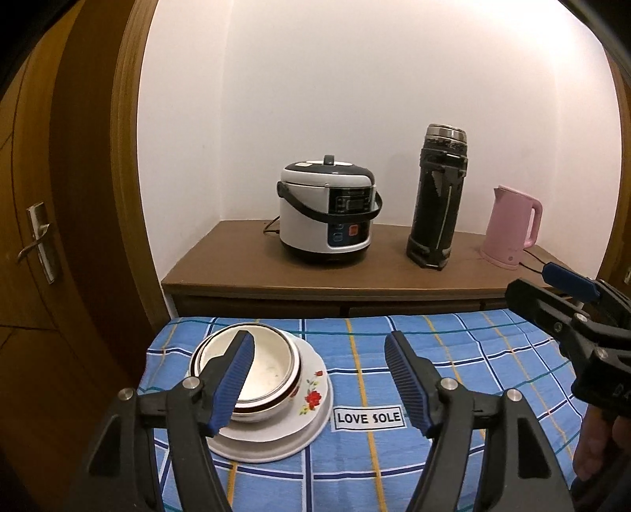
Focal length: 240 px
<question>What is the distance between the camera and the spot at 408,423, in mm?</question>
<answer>249 mm.</answer>
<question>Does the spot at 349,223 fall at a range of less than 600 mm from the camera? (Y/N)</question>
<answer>Y.</answer>
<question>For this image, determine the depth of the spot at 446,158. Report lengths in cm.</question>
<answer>40.7 cm.</answer>
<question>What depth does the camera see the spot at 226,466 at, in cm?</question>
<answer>18.6 cm.</answer>
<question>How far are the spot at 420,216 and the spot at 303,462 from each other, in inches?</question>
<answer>20.7 in.</answer>
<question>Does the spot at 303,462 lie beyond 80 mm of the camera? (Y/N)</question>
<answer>Y.</answer>
